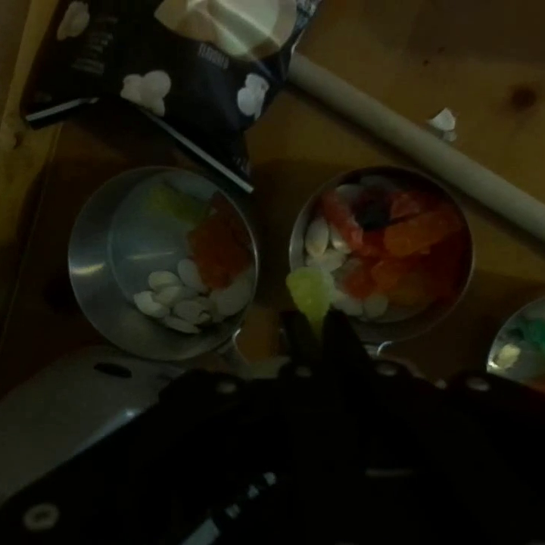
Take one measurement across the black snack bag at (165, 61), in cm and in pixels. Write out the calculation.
Physical size: about 10.5 cm
Edges: (52, 27), (276, 94)
Apparent size = sqrt((276 - 52)^2 + (94 - 27)^2) = 234 px
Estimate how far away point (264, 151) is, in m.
0.259
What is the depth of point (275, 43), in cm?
22.2
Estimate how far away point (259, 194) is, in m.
0.263
